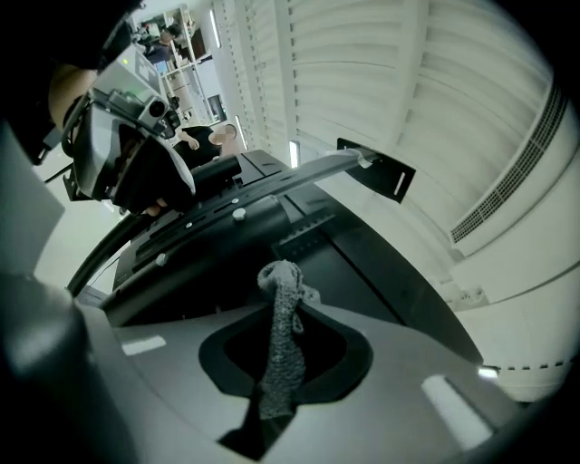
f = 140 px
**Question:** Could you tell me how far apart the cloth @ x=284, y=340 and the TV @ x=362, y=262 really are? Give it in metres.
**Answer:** 0.213 m.

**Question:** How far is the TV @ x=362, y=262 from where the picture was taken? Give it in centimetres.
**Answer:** 23.3 cm.

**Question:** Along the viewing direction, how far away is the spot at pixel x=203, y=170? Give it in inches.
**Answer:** 9.5 in.

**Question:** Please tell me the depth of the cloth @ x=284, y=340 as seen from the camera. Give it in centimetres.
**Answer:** 7.0 cm.

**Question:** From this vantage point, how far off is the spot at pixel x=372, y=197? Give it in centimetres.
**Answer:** 157.2 cm.

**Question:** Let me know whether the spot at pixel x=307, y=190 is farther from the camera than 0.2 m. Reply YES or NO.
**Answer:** YES.

